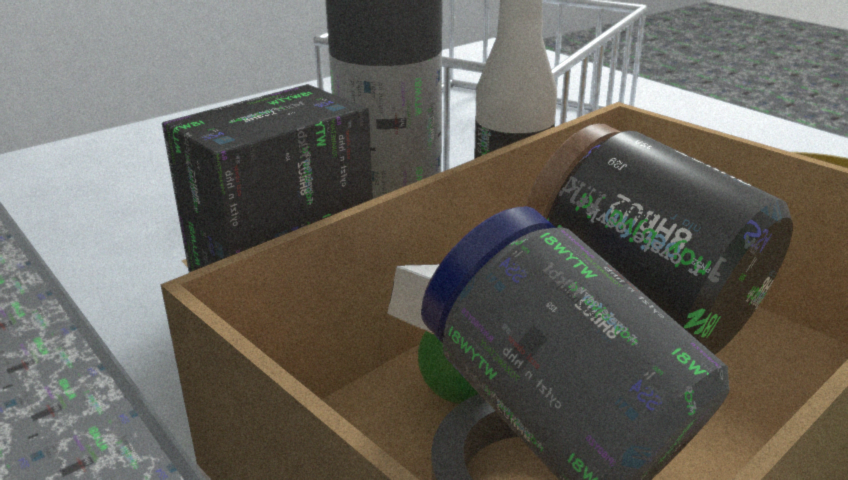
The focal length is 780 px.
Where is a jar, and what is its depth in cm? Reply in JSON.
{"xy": [570, 350], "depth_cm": 27.8}
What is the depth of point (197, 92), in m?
3.378
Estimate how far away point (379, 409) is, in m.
0.475
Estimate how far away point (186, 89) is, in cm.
334.4
